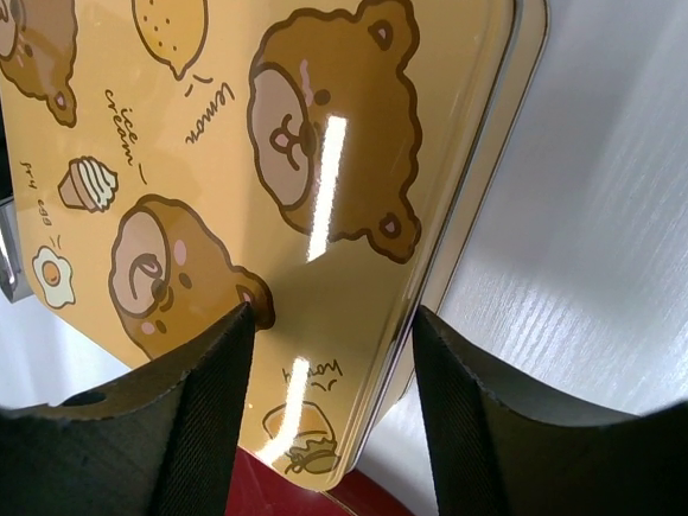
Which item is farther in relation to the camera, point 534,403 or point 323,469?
point 323,469

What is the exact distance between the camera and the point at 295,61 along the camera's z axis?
4.37 inches

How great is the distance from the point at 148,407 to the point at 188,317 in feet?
0.334

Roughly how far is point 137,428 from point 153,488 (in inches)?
0.48

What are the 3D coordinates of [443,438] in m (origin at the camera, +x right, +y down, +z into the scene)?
(0.022, 0.040, 0.103)

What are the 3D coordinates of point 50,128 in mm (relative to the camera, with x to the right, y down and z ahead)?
(-113, -50, 176)

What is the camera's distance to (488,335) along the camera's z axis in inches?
6.87

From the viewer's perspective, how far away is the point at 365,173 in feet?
0.363

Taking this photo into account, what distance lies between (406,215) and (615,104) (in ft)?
0.239

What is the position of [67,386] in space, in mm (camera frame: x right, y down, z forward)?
(-261, 121, 432)

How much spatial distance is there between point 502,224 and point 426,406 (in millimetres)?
70

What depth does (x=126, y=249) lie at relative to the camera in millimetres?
174

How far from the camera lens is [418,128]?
100 mm

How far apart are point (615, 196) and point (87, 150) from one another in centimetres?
17.8

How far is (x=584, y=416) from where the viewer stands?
0.208 feet

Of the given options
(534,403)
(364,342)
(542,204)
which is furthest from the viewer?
(542,204)

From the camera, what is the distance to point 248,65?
0.119 m

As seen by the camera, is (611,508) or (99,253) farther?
(99,253)

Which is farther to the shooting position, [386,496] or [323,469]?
[386,496]

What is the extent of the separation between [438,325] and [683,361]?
83 millimetres

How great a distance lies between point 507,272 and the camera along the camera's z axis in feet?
0.534

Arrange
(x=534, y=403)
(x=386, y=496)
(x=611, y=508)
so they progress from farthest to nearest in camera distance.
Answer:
1. (x=386, y=496)
2. (x=534, y=403)
3. (x=611, y=508)

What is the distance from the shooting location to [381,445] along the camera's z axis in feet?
0.738
